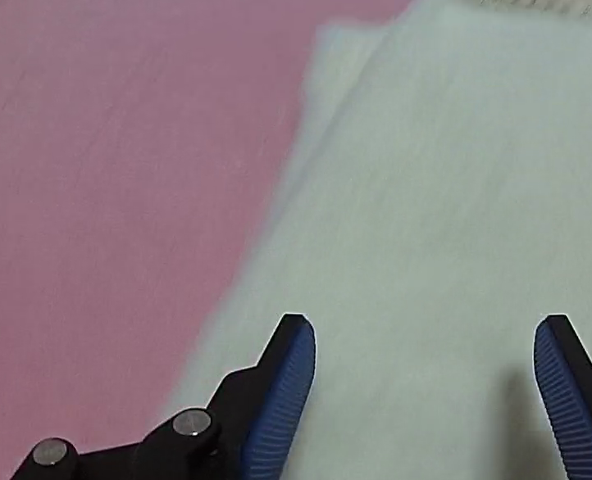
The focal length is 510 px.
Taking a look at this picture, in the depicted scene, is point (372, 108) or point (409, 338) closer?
point (409, 338)

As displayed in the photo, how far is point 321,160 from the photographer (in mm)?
198

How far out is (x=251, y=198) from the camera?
211mm

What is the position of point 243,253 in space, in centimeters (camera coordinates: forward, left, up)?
(19.7, 2.1, -0.5)

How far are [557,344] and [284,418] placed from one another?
5.9cm

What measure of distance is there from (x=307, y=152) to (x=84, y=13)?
27.5cm

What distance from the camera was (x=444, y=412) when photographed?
0.138 m

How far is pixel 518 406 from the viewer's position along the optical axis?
133 mm

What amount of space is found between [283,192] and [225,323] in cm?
5.8

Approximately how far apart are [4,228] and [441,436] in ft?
0.738

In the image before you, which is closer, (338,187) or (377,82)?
(338,187)

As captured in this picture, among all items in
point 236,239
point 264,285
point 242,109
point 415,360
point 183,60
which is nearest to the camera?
point 415,360

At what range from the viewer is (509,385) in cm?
13.7

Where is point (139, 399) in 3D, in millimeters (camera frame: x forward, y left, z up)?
(168, 57, -56)

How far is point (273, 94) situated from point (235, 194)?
0.064 meters

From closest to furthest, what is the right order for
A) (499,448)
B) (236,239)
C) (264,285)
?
(499,448) < (264,285) < (236,239)

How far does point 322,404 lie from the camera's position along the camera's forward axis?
149 mm

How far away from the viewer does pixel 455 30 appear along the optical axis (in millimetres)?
235

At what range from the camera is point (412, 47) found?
23.2 centimetres

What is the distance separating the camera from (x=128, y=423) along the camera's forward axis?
16.3 centimetres

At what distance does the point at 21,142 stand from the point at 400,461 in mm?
266

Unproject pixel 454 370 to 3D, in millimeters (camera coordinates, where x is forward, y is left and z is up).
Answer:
(144, -46, -40)

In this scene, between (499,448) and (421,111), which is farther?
(421,111)
